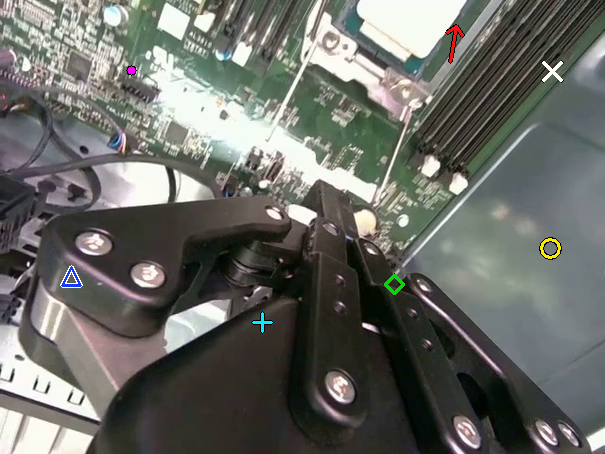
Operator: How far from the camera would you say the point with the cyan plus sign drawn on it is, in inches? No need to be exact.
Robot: It's roughly 3in from the lens.
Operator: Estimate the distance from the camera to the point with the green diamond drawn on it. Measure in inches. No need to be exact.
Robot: That's 5in.
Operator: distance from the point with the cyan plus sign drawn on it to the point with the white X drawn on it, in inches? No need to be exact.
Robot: ~8in
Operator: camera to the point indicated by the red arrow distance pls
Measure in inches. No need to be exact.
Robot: 7in.
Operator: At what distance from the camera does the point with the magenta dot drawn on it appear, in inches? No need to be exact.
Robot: Somewhere near 8in.
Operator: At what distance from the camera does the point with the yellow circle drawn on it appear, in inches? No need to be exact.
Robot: Depth: 8in.
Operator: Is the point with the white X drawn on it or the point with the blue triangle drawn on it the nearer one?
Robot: The closer one is the point with the blue triangle drawn on it.
